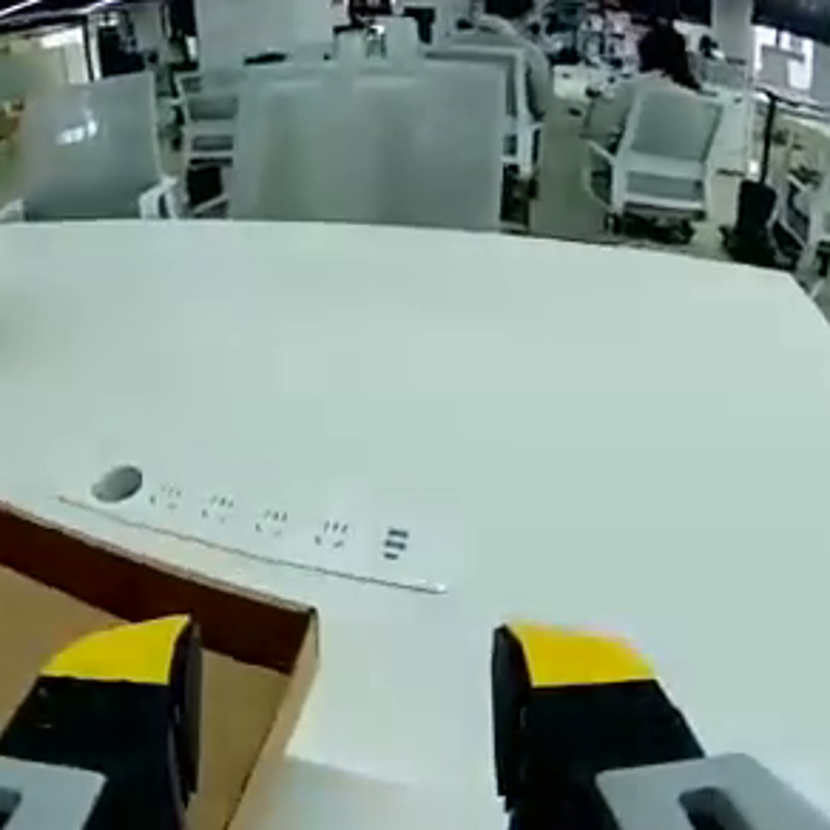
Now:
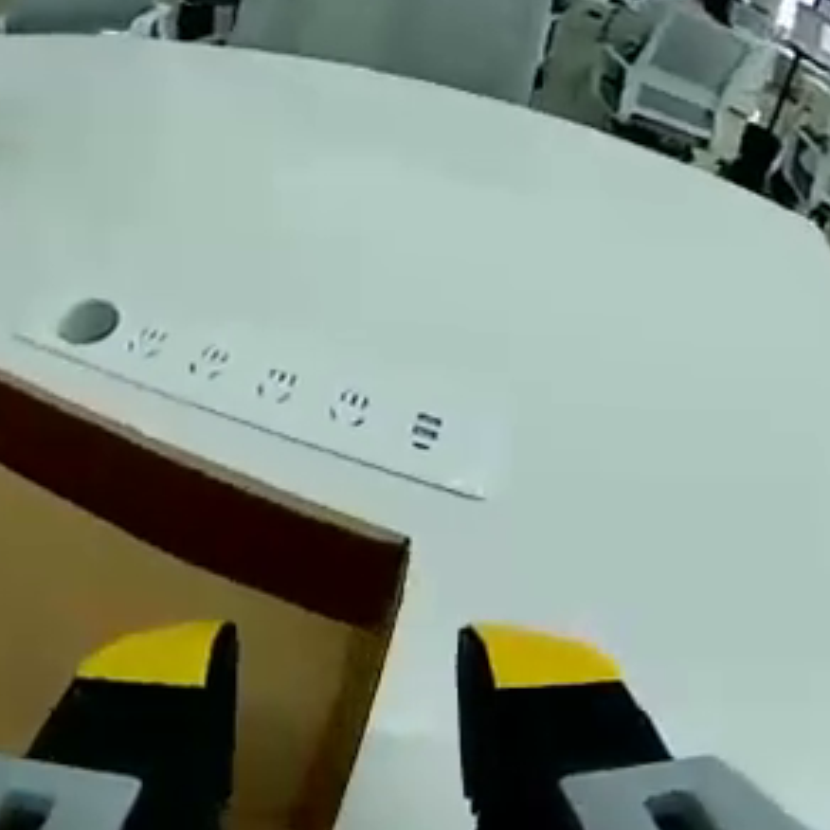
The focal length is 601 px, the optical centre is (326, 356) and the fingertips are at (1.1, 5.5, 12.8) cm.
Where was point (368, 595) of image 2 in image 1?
[286, 654]
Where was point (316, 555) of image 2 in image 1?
[263, 622]
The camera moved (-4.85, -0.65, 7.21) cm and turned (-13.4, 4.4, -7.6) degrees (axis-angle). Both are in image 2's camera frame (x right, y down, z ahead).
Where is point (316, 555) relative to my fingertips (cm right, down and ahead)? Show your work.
Match in image 1: (263, 622)
Lens distortion: too large to triangulate
Estimated depth: about 14.9 cm
Right of the camera: about -0.2 cm
Down from the camera: about 5.2 cm
From the fingertips = (right, down, depth) - fingertips = (-0.2, 5.2, 14.9) - (1.1, 5.5, 12.8) = (-1.3, -0.3, 2.1) cm
Between the fingers? no
